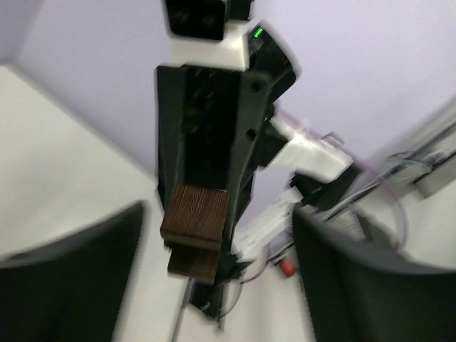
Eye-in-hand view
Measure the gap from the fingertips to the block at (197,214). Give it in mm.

12

